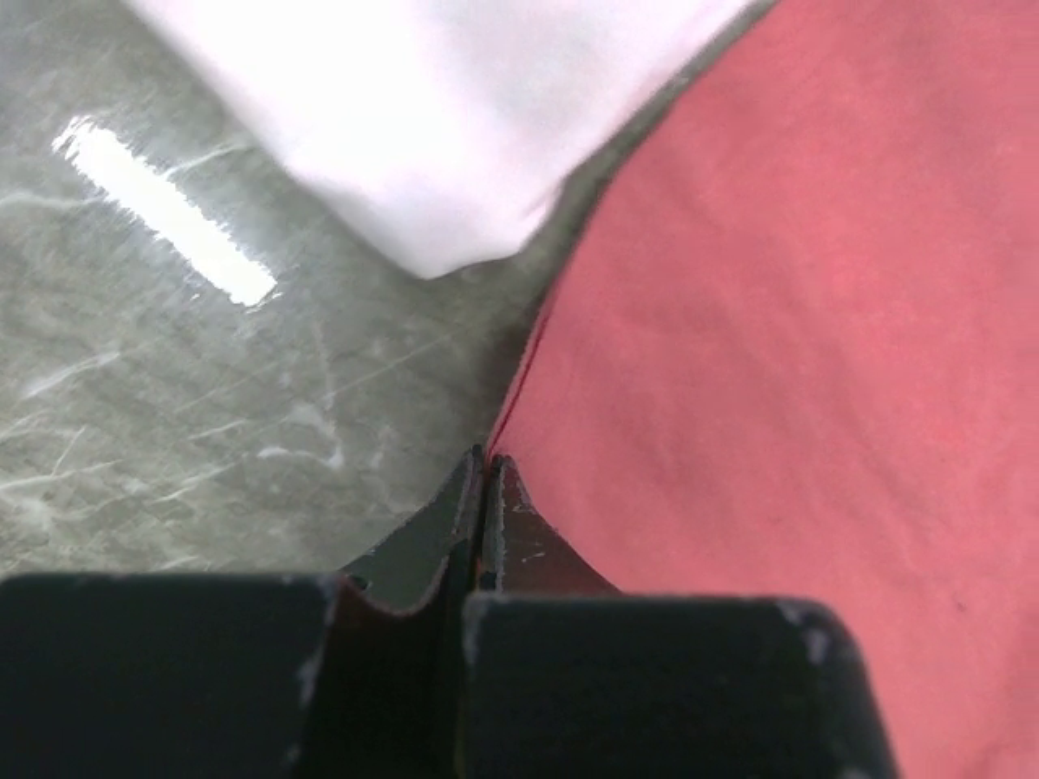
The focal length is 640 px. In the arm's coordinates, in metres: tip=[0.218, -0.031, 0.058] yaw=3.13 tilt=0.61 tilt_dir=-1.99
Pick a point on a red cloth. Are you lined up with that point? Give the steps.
Red cloth: pixel (776, 388)
Spot straight below the gripper: (456, 400)
Gap right in the picture ≈ 0.107 m
Gap up in the picture ≈ -0.002 m
Picture right, in the arm's axes = (cos(yaw), sin(yaw)) = (cos(3.13), sin(3.13)) = (-1.000, 0.012)
Picture up, in the arm's axes = (-sin(yaw), cos(yaw)) = (-0.012, -1.000)
Move = gap right · picture right + gap up · picture up = 0.107 · (-1.000, 0.012) + (-0.002) · (-0.012, -1.000) = (-0.107, 0.003) m
Target = tip + move = (0.218, -0.031) + (-0.107, 0.003) = (0.111, -0.028) m
Length of the move = √((-0.107)² + 0.003²) = 0.107 m
Lined up (within 0.02 m)? 0.107 ≥ 0.02, so no
